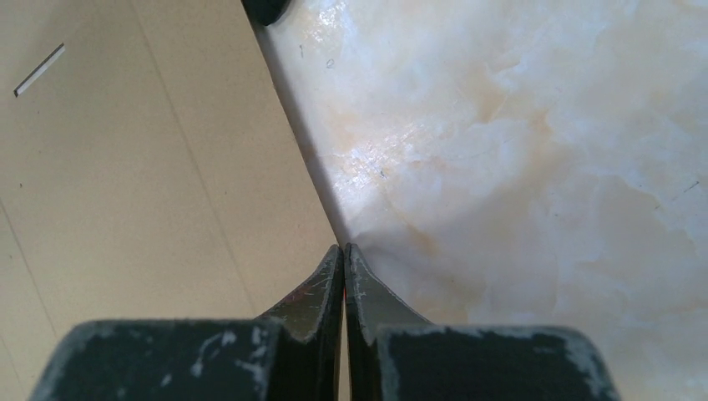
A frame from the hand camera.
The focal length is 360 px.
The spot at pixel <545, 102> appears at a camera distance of 121 mm.
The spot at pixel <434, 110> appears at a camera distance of 134 mm.
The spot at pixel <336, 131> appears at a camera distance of 150 mm.
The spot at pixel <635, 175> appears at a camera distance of 115 mm.
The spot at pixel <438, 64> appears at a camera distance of 131 mm.
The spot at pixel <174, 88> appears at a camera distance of 178 mm.
